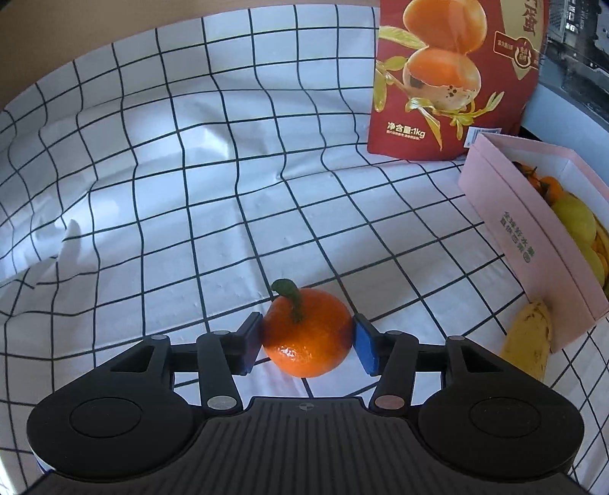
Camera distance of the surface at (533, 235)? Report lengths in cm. The camera's distance to the surface at (533, 235) comes out to 16.7 cm.
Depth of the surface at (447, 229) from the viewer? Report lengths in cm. The depth of the surface at (447, 229) is 22.6 cm.
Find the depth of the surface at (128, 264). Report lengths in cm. The surface at (128, 264) has a depth from the camera of 20.6 cm.
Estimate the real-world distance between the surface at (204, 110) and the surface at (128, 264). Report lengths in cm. Between the surface at (204, 110) and the surface at (128, 264), the distance is 14.9 cm.
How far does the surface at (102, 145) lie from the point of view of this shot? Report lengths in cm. The surface at (102, 145) lies at roughly 19.8 cm from the camera.
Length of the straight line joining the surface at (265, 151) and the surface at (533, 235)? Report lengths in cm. The Euclidean distance from the surface at (265, 151) to the surface at (533, 235) measures 24.1 cm.
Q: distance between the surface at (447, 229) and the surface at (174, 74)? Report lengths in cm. The 3D distance between the surface at (447, 229) and the surface at (174, 74) comes to 30.0 cm.
